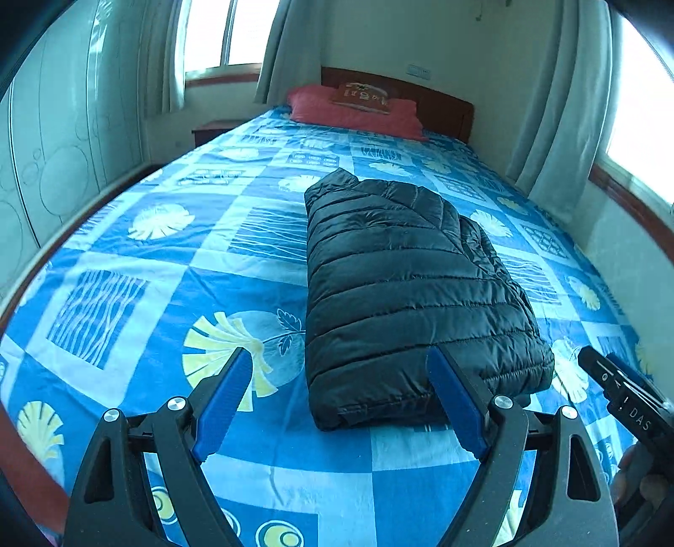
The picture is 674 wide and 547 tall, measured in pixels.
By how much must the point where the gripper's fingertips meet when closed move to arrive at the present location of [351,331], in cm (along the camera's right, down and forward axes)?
(0.8, 0.5, 6.5)

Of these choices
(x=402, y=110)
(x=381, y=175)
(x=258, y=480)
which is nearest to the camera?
(x=258, y=480)

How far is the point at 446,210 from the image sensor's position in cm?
32.7

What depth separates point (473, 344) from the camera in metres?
0.182

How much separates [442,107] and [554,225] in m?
1.263

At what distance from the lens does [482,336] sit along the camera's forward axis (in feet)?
0.618

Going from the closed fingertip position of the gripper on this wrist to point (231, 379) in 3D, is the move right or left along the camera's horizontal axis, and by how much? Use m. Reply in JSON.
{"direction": "left", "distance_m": 0.042}

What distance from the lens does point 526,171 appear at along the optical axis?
0.798 metres

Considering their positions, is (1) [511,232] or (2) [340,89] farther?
(2) [340,89]

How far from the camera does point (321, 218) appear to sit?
30.8 cm

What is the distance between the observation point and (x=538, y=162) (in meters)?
0.712

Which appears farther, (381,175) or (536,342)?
(381,175)

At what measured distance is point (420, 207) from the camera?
31.0 cm

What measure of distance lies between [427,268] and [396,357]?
0.096 metres

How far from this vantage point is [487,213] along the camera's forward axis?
2.064 feet

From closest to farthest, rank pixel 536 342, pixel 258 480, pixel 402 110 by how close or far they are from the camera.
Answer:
pixel 258 480
pixel 536 342
pixel 402 110

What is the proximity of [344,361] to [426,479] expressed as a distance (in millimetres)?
137

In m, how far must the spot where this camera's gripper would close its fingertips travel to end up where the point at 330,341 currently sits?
0.066

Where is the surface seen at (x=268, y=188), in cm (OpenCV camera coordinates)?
(-15.4, -19.7, 50.9)

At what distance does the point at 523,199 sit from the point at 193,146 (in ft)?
7.615

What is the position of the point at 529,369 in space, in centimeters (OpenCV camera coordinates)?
(17.0, 8.0, 17.4)

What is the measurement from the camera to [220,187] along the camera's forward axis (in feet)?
1.587

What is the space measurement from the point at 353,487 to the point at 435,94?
204.7cm

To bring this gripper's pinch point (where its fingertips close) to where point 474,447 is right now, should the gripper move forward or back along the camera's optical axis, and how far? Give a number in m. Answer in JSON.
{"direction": "back", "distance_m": 0.070}

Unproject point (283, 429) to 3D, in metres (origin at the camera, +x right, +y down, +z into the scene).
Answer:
(-0.049, 0.127, 0.188)

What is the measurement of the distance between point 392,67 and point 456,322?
1.931m

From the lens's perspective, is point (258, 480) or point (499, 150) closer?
point (258, 480)
